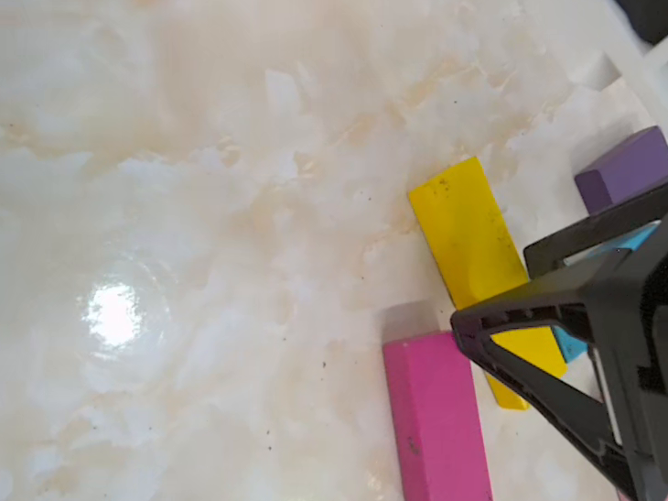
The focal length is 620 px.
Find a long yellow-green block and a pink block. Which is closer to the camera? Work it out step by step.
Long yellow-green block: pixel (455, 206), depth ~ 23.7 cm
Pink block: pixel (443, 462), depth ~ 21.4 cm
Depths: 21.4 < 23.7
Answer: pink block
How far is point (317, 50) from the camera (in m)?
0.234
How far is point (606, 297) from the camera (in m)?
0.141
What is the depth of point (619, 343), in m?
0.141
